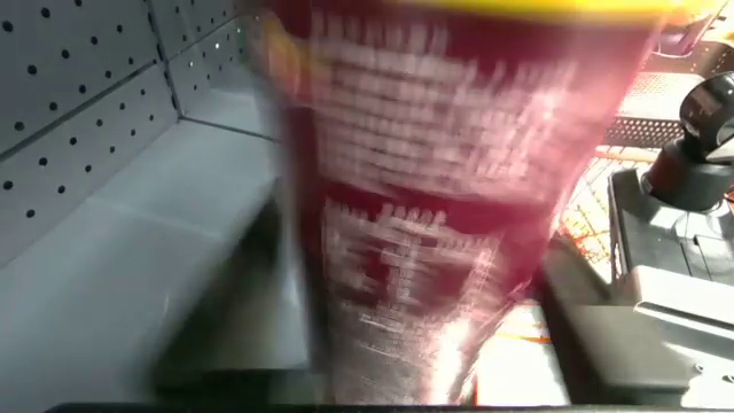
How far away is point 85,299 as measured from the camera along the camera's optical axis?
8.32 inches

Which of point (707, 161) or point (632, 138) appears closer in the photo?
point (707, 161)

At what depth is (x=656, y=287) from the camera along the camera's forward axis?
40.2 centimetres

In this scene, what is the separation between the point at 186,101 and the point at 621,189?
566 millimetres

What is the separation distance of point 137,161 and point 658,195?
0.602 m

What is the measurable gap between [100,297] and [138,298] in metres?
0.020

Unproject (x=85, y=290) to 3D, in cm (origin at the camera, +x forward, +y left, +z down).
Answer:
(21.5, 16.2, 4.4)

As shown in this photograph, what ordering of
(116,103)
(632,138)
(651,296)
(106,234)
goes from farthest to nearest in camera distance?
(632,138) → (651,296) → (116,103) → (106,234)

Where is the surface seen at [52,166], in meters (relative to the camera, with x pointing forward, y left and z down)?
(0.257, 0.217, -0.032)

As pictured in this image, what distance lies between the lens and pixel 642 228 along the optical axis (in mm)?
484

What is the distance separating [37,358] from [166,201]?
0.120 m

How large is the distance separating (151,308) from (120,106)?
0.633ft

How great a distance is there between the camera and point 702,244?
1.519 feet

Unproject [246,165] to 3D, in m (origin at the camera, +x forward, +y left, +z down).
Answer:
(0.317, 0.102, -0.040)

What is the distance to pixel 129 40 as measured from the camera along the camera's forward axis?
306 millimetres

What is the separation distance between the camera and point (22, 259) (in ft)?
0.728

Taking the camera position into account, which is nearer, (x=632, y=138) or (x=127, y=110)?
(x=127, y=110)

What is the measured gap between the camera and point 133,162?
0.293 metres

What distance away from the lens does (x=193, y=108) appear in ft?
1.191

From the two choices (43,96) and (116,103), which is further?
(116,103)

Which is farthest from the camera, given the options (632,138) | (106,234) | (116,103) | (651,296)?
(632,138)

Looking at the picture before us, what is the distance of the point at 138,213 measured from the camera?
25.9 cm

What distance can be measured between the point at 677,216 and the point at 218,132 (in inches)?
21.95
